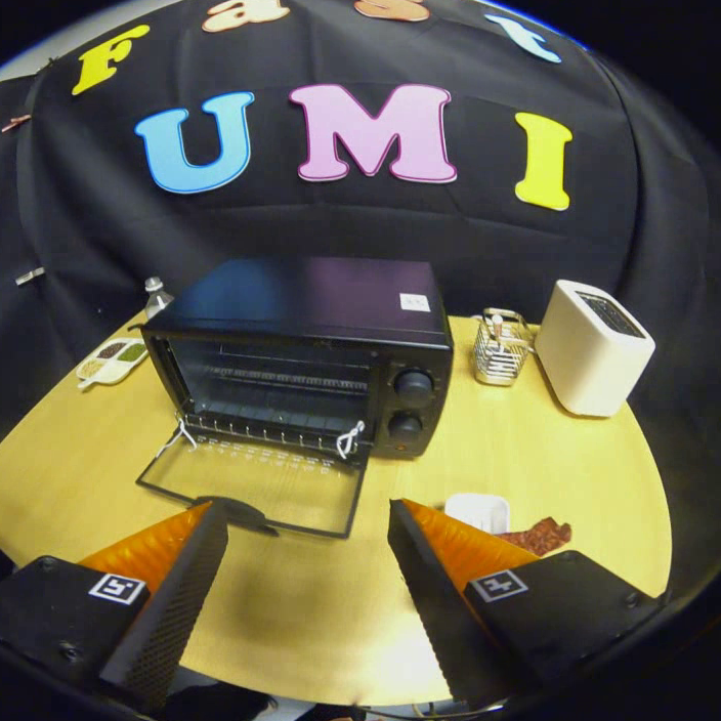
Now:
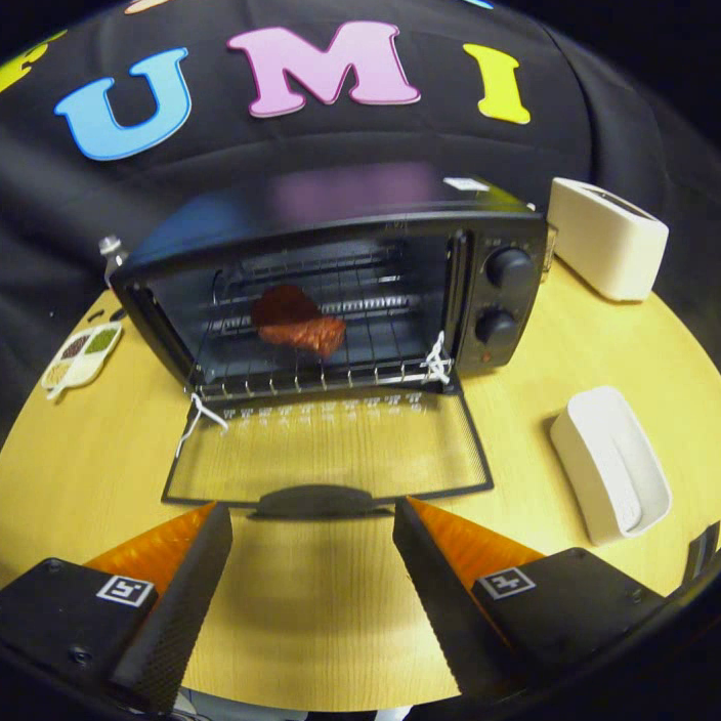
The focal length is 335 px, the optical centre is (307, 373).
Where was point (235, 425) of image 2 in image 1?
[201, 447]
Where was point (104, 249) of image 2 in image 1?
[149, 287]
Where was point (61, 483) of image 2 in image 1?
[68, 456]
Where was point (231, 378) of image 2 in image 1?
[209, 414]
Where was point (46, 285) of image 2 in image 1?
[101, 285]
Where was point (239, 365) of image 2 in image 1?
[219, 404]
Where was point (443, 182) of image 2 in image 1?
[397, 299]
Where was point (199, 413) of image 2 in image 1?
[181, 432]
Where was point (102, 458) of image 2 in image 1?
[105, 446]
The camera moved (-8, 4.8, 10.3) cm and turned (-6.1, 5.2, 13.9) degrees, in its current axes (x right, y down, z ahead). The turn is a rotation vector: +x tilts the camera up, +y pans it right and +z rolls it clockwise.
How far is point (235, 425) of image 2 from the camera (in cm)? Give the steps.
Same point in image 1: (201, 447)
Lens distortion: too large to triangulate
Estimated depth ≈ 33.0 cm
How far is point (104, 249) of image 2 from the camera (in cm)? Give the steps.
Same point in image 1: (149, 287)
Lens distortion: too large to triangulate
Estimated depth ≈ 34.1 cm
